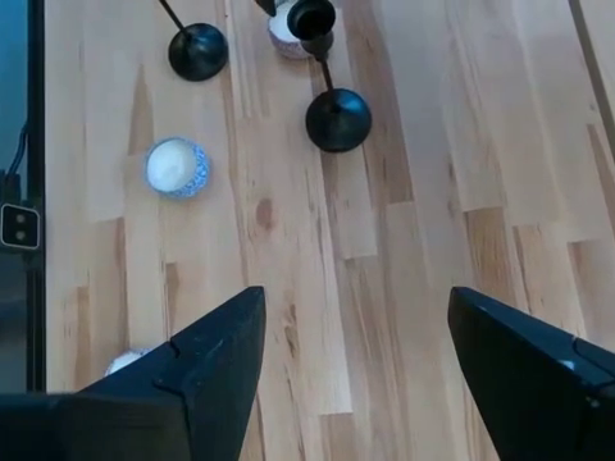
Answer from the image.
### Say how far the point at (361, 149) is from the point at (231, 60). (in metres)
approx 0.184m

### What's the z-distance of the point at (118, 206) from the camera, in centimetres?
Roughly 46.4cm.

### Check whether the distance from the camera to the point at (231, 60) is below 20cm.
no

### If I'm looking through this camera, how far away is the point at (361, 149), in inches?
Roughly 17.0in from the viewpoint.

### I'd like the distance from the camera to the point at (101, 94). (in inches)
Approximately 19.4in.

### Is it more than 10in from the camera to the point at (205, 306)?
yes

